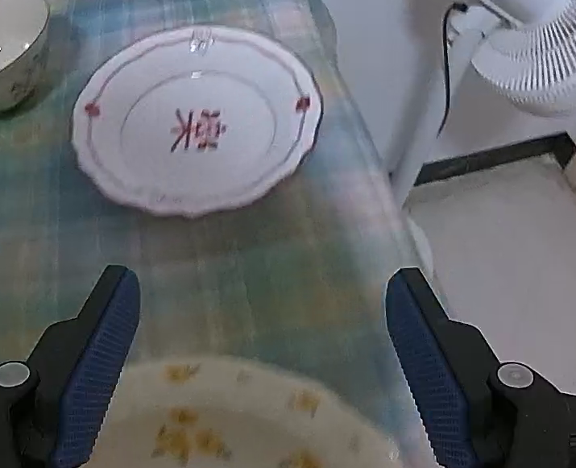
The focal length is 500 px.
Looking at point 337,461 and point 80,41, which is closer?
point 337,461

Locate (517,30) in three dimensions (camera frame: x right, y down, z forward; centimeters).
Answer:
(27.7, -22.9, 50.7)

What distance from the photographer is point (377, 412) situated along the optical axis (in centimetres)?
26.9

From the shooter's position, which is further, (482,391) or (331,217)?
(331,217)

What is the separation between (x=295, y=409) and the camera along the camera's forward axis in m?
0.228

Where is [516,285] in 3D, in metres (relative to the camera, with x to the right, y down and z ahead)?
(0.536, 0.137, 1.081)

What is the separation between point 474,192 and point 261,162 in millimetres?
989

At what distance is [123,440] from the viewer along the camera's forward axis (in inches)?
8.97

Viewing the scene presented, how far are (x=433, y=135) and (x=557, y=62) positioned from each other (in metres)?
0.252

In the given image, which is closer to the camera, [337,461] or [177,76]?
[337,461]

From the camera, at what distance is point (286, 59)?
1.169ft

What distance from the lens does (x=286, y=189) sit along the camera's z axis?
33.7 cm

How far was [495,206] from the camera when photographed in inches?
46.41

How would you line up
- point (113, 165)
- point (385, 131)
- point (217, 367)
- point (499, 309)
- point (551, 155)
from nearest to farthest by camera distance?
point (217, 367), point (113, 165), point (385, 131), point (499, 309), point (551, 155)

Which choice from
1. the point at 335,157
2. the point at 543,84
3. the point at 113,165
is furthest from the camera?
the point at 543,84

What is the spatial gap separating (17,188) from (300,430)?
26.4cm

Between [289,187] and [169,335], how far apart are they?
0.419ft

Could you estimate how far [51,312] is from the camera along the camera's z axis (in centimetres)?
29.0

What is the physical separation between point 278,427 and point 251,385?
2.5 centimetres

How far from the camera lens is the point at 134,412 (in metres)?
0.228

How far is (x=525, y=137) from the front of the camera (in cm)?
114.6

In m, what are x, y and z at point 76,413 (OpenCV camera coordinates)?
(-0.037, 0.034, 0.080)

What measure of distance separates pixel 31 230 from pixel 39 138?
0.280ft
